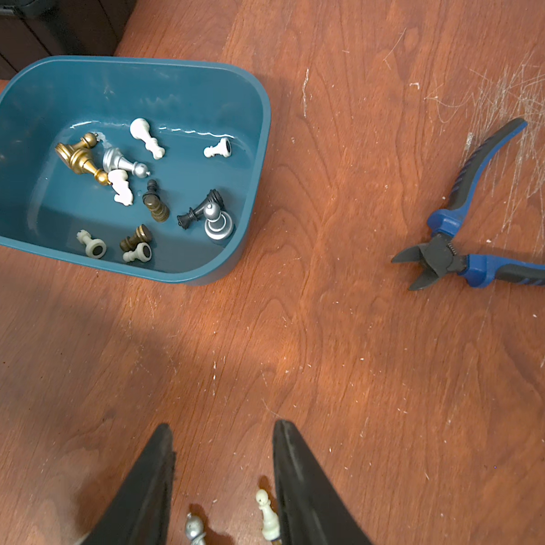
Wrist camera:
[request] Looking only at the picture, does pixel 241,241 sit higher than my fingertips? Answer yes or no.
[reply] Yes.
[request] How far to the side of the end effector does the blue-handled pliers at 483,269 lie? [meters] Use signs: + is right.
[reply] 0.168
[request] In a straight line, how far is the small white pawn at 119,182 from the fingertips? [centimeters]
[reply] 25.1
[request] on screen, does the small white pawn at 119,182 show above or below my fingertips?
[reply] Above.
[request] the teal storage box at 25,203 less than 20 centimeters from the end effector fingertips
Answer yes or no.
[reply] No.
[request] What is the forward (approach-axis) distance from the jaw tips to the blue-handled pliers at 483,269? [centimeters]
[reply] 12.1
